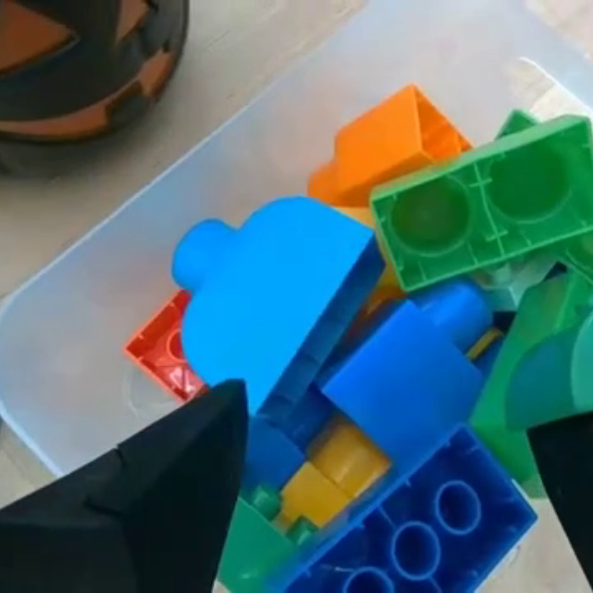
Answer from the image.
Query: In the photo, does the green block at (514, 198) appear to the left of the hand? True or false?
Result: False.
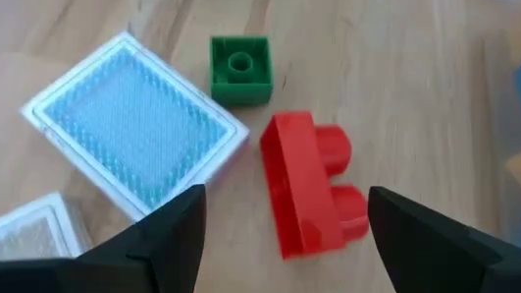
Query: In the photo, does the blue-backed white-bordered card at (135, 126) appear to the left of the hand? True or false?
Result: True.
